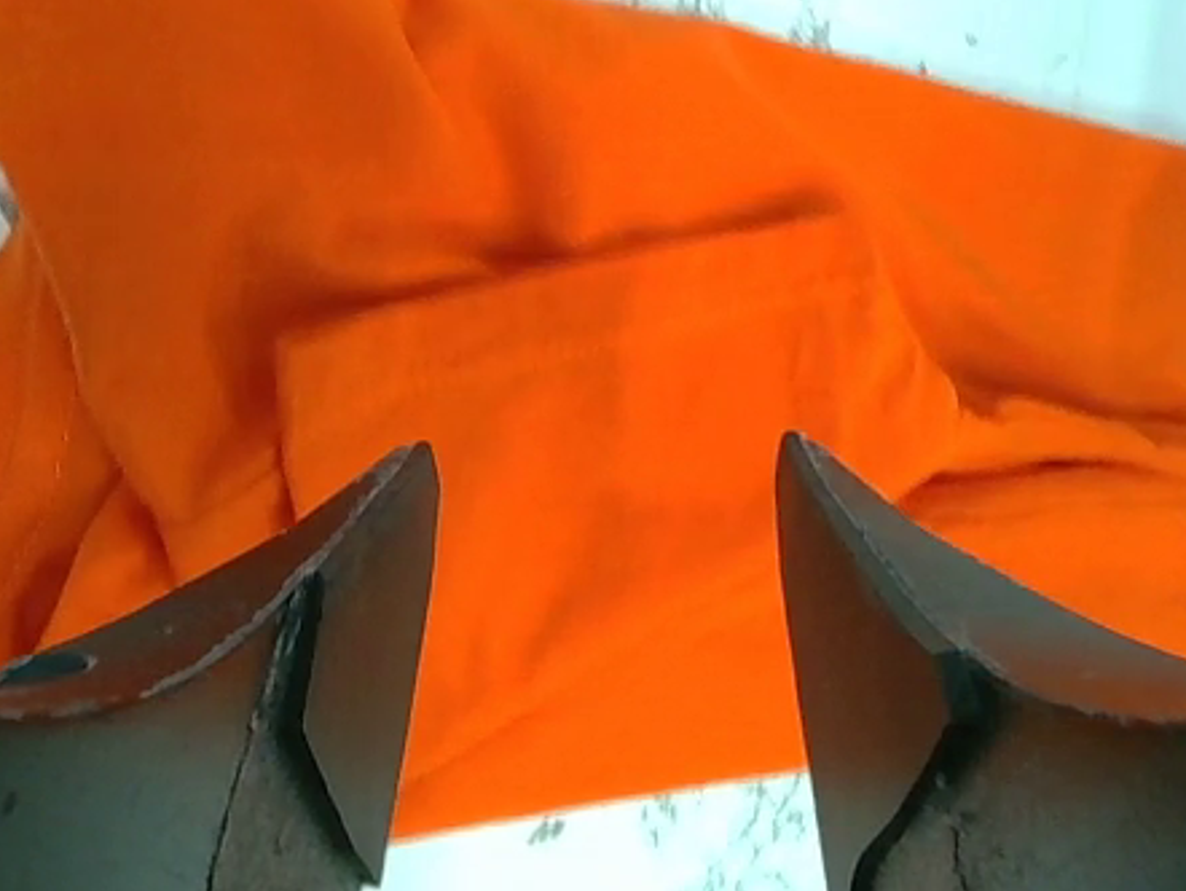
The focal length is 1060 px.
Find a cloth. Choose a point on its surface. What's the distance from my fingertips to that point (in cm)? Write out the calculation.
Where the fingertips would meet: at (602, 469), depth ≈ 14.9 cm
Cloth: at (363, 199), depth ≈ 21.8 cm
Ahead = object depth − fingertip depth = 21.8 − 14.9 = 6.9 cm
Right of the fingertips ≈ -5.0 cm
Down from the fingertips ≈ -4.7 cm
Straight-line distance = √(ahead² + right² + down²) = √(6.9² + (-5.0)² + (-4.7)²) = 9.7 cm
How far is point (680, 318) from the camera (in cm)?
24.9
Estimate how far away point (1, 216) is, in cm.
19.7
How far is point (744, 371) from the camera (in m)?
0.261
